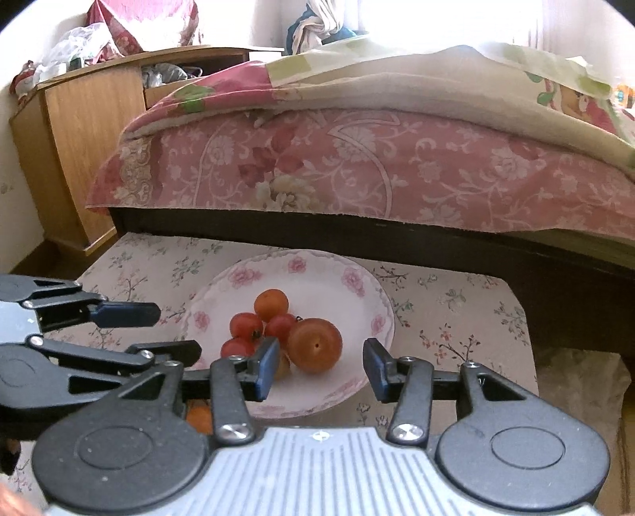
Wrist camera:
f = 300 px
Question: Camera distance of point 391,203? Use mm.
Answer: 295 mm from the camera.

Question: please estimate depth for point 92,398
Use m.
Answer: Roughly 0.08 m.

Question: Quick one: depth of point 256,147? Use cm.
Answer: The camera is 31 cm from point 256,147.

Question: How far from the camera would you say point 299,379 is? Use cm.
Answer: That's 22 cm.

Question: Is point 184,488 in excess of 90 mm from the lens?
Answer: No.

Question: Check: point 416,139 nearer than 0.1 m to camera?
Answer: No.

